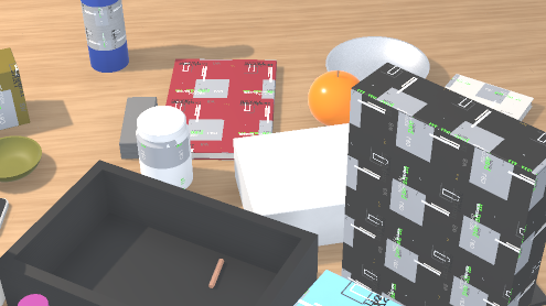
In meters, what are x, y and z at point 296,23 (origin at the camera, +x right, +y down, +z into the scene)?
(0.038, -0.212, 1.574)

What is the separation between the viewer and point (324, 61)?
148.7 cm

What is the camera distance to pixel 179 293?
43.58 inches

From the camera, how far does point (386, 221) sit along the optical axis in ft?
3.14

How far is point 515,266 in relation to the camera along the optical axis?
865mm

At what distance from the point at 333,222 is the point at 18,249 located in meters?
0.37

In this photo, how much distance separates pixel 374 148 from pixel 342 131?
0.33m

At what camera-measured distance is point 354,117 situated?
91.3 cm

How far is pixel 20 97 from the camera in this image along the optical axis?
1.34m

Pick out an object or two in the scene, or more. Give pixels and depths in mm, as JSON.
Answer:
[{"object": "bowl", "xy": [8, 159], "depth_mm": 1302}, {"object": "book", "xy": [223, 101], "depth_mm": 1385}]

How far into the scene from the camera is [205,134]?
132.4 centimetres

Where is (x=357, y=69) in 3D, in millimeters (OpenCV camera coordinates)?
(129, -126, 1460)

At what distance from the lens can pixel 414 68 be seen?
1446 millimetres
